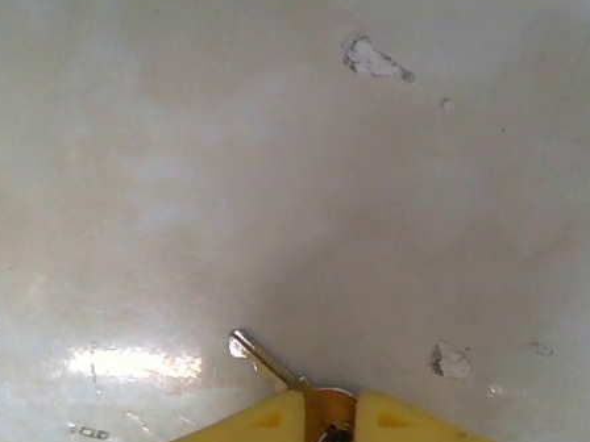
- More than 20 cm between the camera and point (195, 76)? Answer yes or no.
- No.
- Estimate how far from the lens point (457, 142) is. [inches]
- 3.4 in.
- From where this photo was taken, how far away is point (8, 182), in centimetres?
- 9.4 cm.
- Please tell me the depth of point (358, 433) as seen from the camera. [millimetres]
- 75 mm.
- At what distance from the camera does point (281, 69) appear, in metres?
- 0.086 m.
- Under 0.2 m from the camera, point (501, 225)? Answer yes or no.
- Yes.
